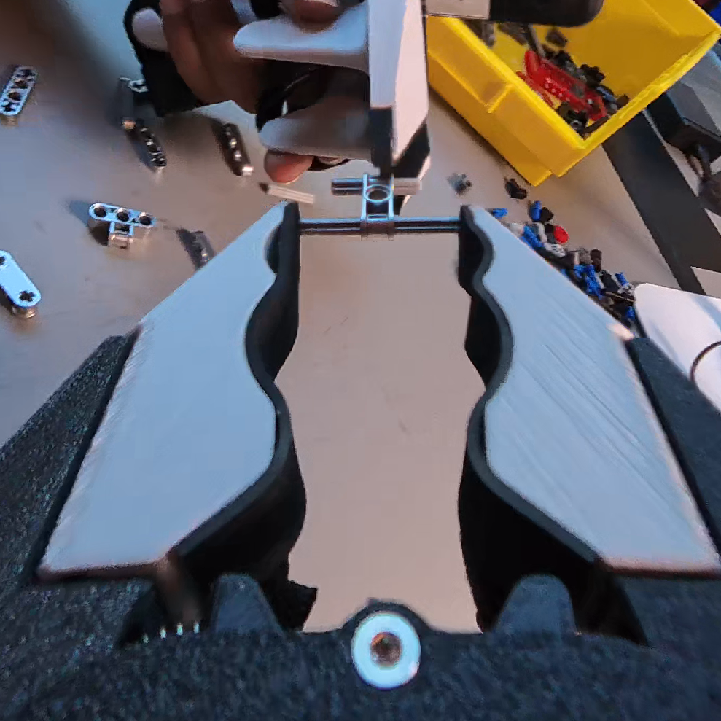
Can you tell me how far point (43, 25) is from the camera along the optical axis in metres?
0.255

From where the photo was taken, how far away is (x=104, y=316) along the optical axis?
0.210m

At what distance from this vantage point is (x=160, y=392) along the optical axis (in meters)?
0.086

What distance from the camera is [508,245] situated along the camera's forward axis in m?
0.114

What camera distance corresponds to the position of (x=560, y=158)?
0.350 m

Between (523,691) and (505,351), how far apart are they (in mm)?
50

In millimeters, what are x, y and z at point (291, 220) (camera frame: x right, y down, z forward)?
(-15, -32, 124)

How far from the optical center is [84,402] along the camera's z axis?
0.085 metres

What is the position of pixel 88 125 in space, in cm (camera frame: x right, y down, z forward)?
(-11.6, -10.3, 24.3)

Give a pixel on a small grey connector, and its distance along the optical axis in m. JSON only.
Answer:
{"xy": [377, 203], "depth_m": 0.144}

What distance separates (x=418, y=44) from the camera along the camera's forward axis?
15.7 centimetres

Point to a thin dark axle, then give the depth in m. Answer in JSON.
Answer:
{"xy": [428, 223], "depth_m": 0.138}

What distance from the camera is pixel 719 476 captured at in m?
0.073
